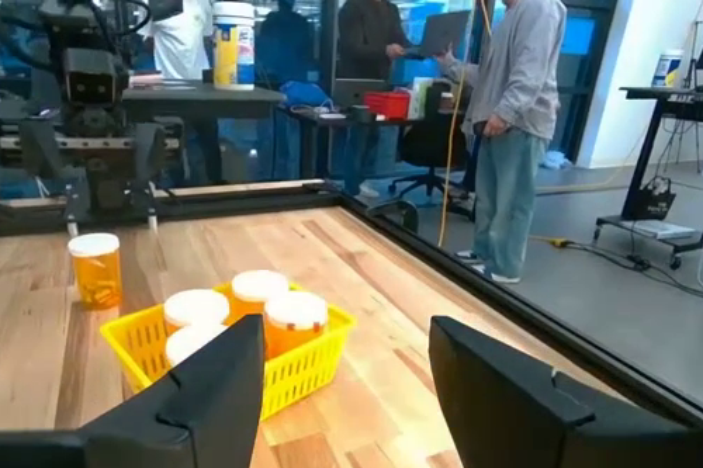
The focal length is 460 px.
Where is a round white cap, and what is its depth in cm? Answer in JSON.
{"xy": [194, 307], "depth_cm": 32.0}
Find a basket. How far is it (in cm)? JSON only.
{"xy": [300, 371], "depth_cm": 31.6}
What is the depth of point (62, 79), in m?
0.452
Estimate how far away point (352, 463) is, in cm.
28.8
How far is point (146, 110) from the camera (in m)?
1.097
